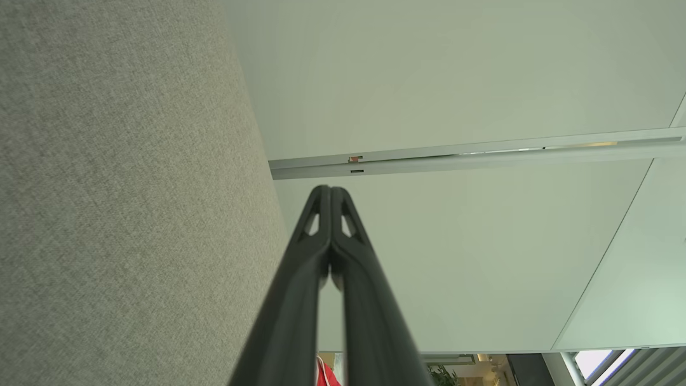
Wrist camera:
The spot at (95, 346) or the spot at (14, 30): which one is nearer the camera?
The spot at (14, 30)
Let me know the depth of the spot at (476, 127). In millimeters, please.
Approx. 698 mm
Depth reading at the spot at (180, 176) in millimeters?
Approx. 214 mm
The spot at (476, 127) to the spot at (541, 322), how far in millimeters?
Approx. 848 mm
Compare the spot at (541, 322) with the spot at (127, 360): which one is closer to the camera?
The spot at (127, 360)
If I drew a straight line from the spot at (447, 303) to the spot at (127, 360), how long would it be in millimeters?
Approx. 1073 mm
How far back from the lens is the spot at (447, 303) in millimeters?
Approx. 1088 mm
